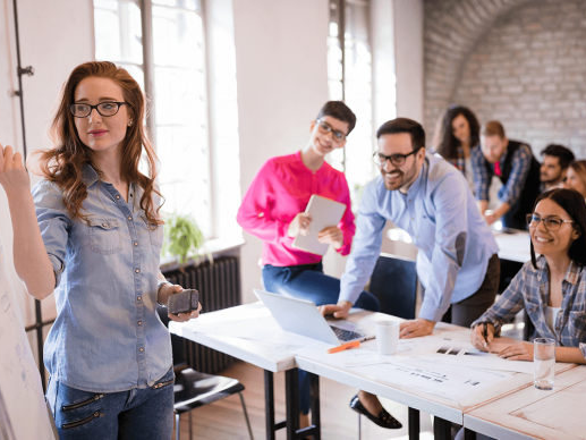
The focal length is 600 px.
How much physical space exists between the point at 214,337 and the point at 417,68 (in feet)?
16.5

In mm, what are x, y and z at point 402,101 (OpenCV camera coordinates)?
(1151, -1240, 6297)

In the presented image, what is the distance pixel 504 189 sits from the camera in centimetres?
484

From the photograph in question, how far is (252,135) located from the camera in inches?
171

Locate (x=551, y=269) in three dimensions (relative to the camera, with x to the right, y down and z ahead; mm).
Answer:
(897, 171, 2090)

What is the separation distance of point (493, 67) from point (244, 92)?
12.6 ft

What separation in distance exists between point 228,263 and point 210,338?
1846mm

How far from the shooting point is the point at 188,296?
5.16 ft

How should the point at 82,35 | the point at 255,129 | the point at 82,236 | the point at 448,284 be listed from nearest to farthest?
the point at 82,236 → the point at 448,284 → the point at 82,35 → the point at 255,129

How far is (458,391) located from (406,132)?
43.0 inches

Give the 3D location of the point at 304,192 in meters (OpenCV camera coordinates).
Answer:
(0.06, -0.14, 3.06)

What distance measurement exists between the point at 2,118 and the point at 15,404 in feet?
6.63

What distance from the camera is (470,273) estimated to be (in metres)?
2.67

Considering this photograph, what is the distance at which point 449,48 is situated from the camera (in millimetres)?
6668

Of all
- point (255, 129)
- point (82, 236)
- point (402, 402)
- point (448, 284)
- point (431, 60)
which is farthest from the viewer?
point (431, 60)

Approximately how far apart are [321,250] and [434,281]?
699 millimetres

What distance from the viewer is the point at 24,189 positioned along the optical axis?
1.16 m

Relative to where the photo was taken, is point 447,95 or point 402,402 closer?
point 402,402

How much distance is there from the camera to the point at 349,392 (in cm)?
370

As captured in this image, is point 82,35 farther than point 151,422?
Yes

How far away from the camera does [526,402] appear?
62.2 inches

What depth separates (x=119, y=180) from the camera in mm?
1573

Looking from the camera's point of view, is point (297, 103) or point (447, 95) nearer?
point (297, 103)
